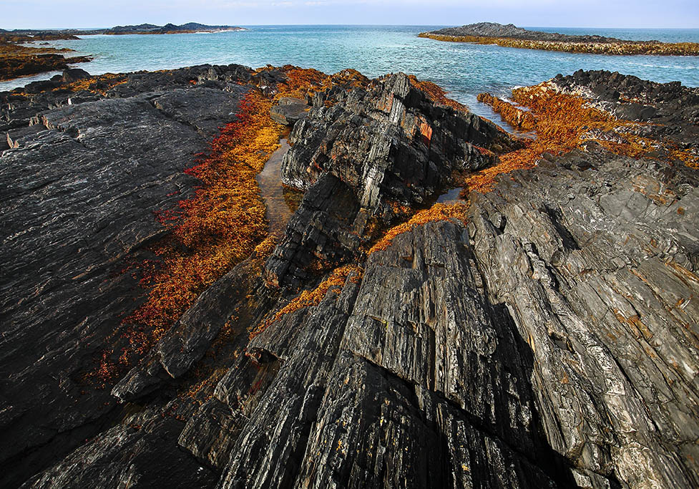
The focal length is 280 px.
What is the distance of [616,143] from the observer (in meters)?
31.7

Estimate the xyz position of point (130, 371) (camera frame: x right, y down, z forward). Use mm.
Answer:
(-9605, 5587, 12383)

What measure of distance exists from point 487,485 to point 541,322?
6748 millimetres

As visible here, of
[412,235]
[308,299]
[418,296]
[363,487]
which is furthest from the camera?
[412,235]

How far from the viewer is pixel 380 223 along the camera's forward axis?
2198 centimetres

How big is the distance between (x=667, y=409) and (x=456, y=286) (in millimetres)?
7224

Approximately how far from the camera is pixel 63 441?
35.1 ft

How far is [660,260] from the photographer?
36.2ft

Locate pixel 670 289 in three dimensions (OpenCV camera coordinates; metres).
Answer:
(11.40, 1.60, 10.04)

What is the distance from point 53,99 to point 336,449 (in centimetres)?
5833

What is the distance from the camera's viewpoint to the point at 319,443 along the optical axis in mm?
8000

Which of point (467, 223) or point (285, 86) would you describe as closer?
point (467, 223)

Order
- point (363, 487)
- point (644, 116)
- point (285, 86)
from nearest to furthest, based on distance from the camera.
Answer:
point (363, 487) < point (644, 116) < point (285, 86)

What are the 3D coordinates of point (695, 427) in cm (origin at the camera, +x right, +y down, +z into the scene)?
(970, 511, 791)

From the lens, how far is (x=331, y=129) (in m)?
27.8

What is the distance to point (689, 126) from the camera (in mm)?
31922

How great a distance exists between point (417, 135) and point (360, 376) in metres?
24.9

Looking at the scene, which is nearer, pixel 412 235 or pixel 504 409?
pixel 504 409

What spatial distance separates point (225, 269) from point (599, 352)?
19.1m

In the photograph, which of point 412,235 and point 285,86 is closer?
point 412,235

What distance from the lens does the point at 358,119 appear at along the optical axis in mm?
27953

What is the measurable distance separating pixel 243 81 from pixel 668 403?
74932 millimetres

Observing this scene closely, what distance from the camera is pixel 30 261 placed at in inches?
617
